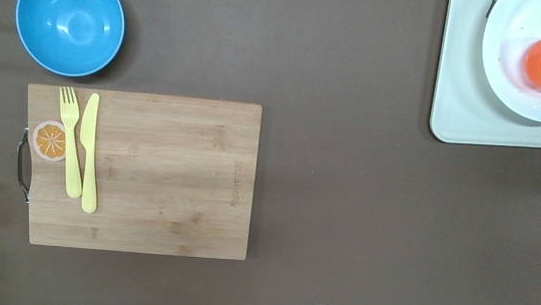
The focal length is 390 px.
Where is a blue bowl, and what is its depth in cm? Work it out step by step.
Position in the image: (70, 17)
Endpoints: (16, 19), (123, 19)
Size in the image = 123 - 16 = 107 px
Real size ≈ 13.4 cm
Depth = focal length * real size / size in the image = 390 * 13.4 / 107 = 48.8 cm
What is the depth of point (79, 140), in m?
0.55
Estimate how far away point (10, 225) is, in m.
0.59
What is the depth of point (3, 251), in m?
0.60
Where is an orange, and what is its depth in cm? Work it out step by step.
Position in the image: (50, 130)
Endpoints: (49, 120), (49, 160)
Size in the image = 160 - 120 = 40 px
Real size ≈ 5.6 cm
Depth = focal length * real size / size in the image = 390 * 5.6 / 40 = 54.6 cm
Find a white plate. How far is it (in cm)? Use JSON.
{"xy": [513, 27], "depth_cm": 55.6}
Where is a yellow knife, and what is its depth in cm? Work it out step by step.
Position in the image: (87, 125)
Endpoints: (87, 212), (89, 98)
Size in the image = sqrt((89 - 87)^2 + (212 - 98)^2) = 114 px
Real size ≈ 16.5 cm
Depth = focal length * real size / size in the image = 390 * 16.5 / 114 = 56.4 cm
